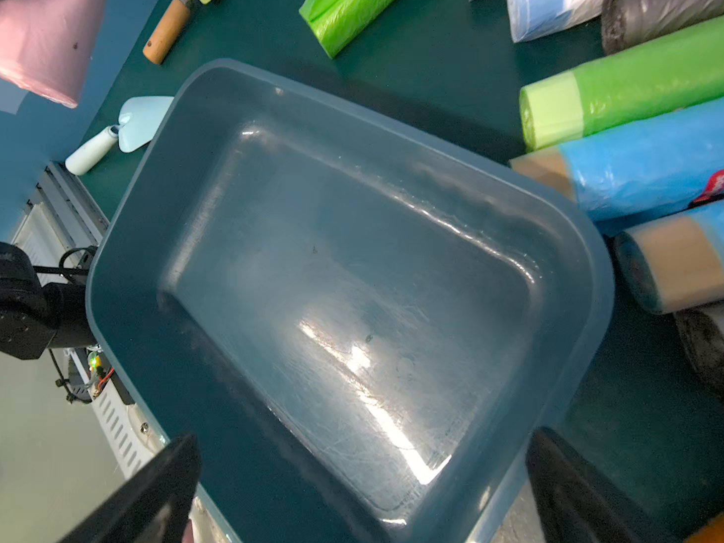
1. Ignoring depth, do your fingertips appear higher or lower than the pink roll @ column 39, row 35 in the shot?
In the shot, the fingertips appear lower than the pink roll @ column 39, row 35.
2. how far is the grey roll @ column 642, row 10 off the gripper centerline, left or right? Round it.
16 centimeters to the right, roughly.
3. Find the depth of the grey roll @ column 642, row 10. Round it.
Roughly 19 centimeters from the viewpoint.
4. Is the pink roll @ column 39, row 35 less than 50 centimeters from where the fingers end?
Yes.
